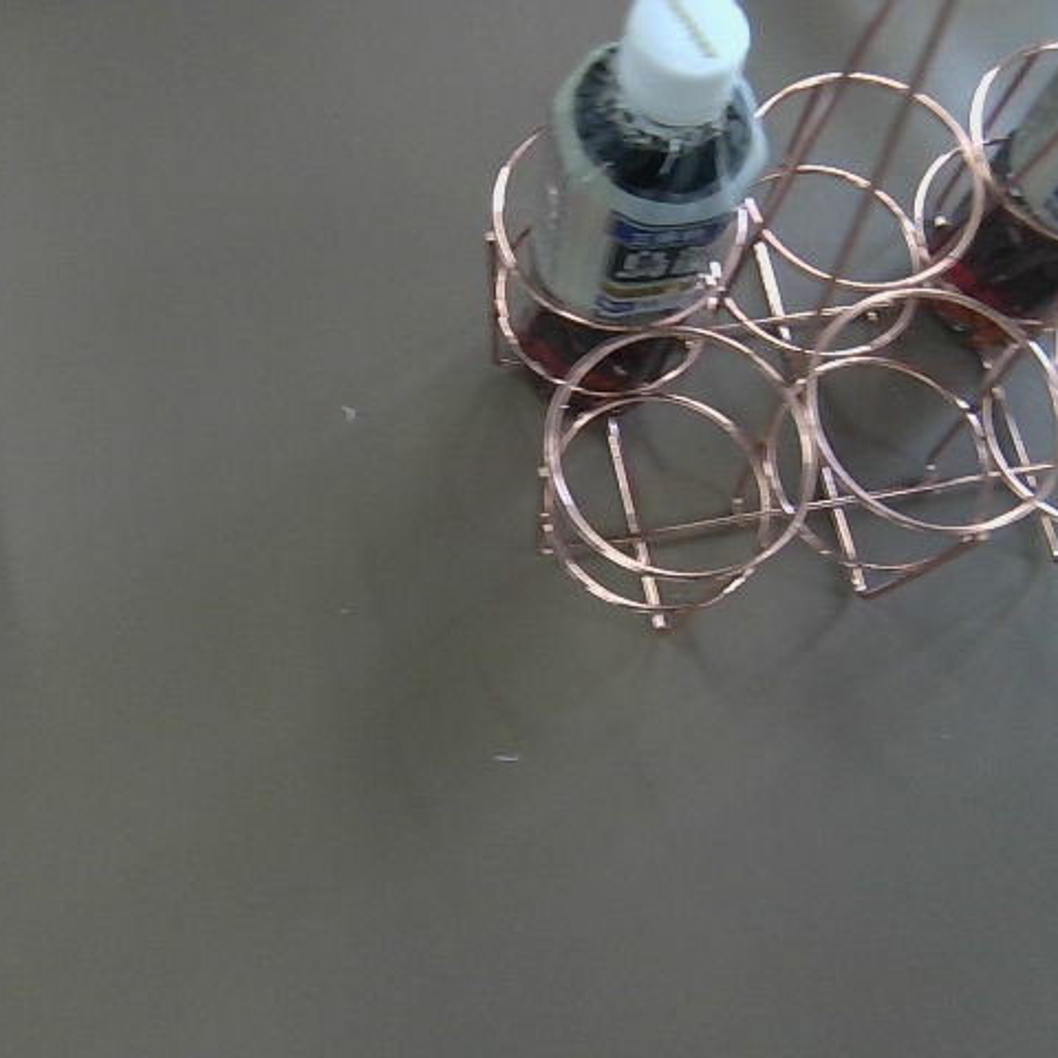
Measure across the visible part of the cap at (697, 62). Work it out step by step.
Physical size ≈ 3.1 cm
Edge pixels: (616, 62), (743, 62)
Size in pixels = 743 - 616 = 127 px
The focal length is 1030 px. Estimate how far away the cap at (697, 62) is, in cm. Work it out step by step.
Distance from the camera = focal length * physical size / size in pixels = 1030 * 3.1 / 127 = 25.1 cm
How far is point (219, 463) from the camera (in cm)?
44.0
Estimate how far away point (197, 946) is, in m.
0.390
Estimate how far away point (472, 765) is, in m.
0.411
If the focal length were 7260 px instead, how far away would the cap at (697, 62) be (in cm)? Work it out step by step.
Distance from the camera = focal length * physical size / size in pixels = 7260 * 3.1 / 127 = 177.2 cm
